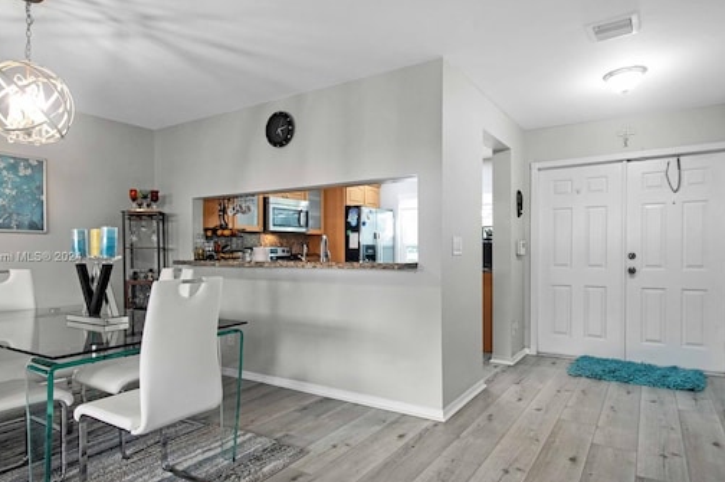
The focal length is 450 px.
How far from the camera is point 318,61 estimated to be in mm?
3131

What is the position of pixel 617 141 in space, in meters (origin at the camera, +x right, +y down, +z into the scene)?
(2.45, -0.95, 4.43)

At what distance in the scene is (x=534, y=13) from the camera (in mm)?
2526

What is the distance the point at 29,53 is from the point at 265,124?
1.69 meters

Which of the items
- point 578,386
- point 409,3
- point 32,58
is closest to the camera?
point 409,3

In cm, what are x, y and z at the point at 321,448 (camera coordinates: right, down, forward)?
(-23, 118, 254)

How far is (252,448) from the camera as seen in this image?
2.51m

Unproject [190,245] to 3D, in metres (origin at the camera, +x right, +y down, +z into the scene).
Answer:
(-1.72, 0.05, 4.54)

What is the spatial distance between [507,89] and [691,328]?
2.73m

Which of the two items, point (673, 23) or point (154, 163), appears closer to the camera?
point (673, 23)

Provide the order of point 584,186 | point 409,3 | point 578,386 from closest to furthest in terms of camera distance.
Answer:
point 409,3, point 578,386, point 584,186

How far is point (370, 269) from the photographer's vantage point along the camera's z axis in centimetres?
328

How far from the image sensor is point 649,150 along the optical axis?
4.27 m

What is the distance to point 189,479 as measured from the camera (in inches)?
85.0

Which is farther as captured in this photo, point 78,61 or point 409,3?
point 78,61

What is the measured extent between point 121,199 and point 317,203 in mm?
2169

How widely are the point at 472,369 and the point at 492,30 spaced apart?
2.33 meters

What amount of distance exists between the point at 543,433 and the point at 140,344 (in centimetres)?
233

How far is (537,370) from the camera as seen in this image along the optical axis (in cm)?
415

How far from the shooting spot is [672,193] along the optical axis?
4232 mm

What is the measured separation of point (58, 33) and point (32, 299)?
5.63ft

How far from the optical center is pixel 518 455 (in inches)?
96.5
